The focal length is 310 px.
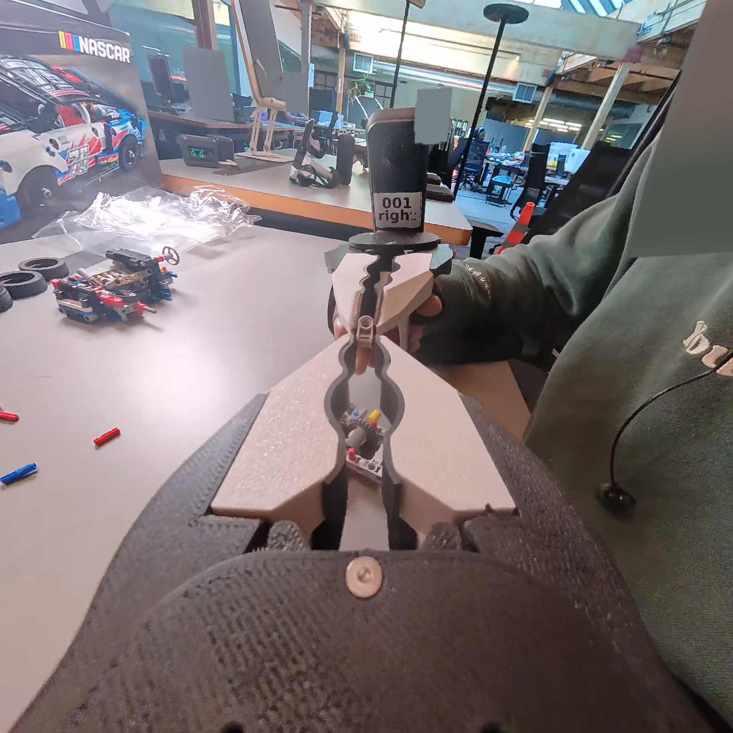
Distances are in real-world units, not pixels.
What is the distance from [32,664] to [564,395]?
0.340 metres

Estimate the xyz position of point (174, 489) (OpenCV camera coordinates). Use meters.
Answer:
(-0.042, 0.027, 0.068)

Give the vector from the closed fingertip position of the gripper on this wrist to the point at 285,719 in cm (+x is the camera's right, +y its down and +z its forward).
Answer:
(-1.0, 5.7, -11.5)

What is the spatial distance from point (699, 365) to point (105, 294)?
0.490 meters

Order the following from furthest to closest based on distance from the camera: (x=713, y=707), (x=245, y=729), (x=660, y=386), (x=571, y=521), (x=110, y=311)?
(x=110, y=311)
(x=660, y=386)
(x=713, y=707)
(x=571, y=521)
(x=245, y=729)

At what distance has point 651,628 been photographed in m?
0.145

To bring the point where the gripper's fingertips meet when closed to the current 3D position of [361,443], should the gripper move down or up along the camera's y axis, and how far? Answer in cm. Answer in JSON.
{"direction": "down", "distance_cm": 7.2}

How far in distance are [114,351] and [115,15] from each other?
520.8cm

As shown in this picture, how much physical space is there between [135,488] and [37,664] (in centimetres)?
8.2

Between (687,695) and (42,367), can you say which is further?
(42,367)

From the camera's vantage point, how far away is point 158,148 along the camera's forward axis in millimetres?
2604

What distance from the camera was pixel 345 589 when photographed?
0.160 feet

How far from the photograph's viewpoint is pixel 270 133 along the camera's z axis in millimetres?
1130

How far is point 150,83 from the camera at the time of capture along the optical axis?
2919mm

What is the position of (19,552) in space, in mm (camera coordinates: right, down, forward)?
(-185, 99, 164)

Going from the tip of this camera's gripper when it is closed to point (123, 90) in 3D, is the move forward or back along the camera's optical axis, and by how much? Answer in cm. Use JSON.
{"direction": "forward", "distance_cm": 33.6}

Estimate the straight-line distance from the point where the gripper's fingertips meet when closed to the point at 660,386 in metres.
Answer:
0.185

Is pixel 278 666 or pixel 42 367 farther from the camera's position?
pixel 42 367

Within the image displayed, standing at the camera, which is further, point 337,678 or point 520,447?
point 520,447

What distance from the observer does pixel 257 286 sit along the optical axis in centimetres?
44.6

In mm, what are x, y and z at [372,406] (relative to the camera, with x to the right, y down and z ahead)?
(6, 38, 288)

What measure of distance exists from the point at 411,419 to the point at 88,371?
317mm

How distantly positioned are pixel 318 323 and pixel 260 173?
662mm

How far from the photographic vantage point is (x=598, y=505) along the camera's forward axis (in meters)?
0.190

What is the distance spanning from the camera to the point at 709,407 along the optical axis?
0.163m

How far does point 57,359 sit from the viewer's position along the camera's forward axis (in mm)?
276

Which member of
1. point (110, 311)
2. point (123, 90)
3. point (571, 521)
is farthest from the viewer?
point (123, 90)
